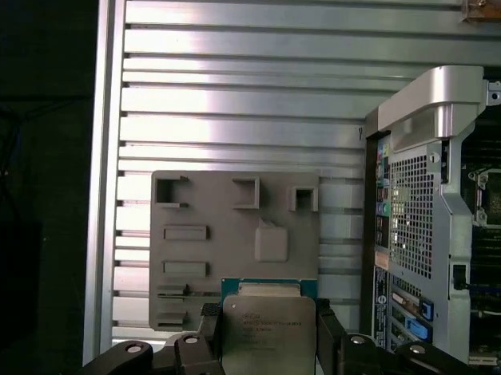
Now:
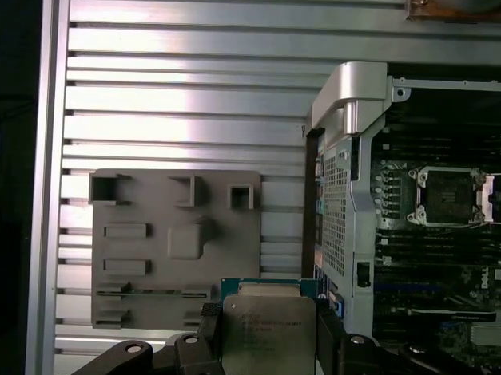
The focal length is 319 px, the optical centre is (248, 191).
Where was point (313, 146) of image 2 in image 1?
[373, 148]
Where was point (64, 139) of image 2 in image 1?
[120, 140]
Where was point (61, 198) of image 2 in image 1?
[117, 199]
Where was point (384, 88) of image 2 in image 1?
[480, 91]
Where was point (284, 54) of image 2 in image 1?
[341, 56]
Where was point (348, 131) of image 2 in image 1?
[439, 134]
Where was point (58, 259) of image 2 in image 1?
[114, 261]
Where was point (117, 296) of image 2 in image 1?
[178, 298]
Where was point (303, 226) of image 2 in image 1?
[363, 228]
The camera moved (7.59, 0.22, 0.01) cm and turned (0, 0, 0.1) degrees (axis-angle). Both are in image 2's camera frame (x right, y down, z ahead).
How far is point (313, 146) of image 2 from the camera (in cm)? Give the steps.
In image 1: (373, 148)
Lens distortion: small
Corrected for the turn = (373, 148) rotated by (0, 0, -0.1) degrees = (373, 148)
Parallax in x = 373 - 313 = 60 px
Pixels from centre = 373 - 248 = 125 px
Depth = (focal length * move right - pixels from centre * move ahead) / parallax = (319 * 7.59 - 125 * 0.01) / 60 = (2421.21 - 1.25) / 60 = 2419.96 / 60 = 40.3 cm
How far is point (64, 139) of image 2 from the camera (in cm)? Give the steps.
In image 1: (120, 140)
Lens distortion: small
Corrected for the turn = (120, 140) rotated by (0, 0, -0.1) degrees = (120, 140)
Parallax in x = 120 - 64 = 56 px
Pixels from centre = 120 - 248 = -128 px
Depth = (focal length * move right - pixels from centre * move ahead) / parallax = (319 * 7.59 - (-128) * 0.01) / 56 = (2421.21 - (-1.28)) / 56 = 2422.49 / 56 = 43.3 cm
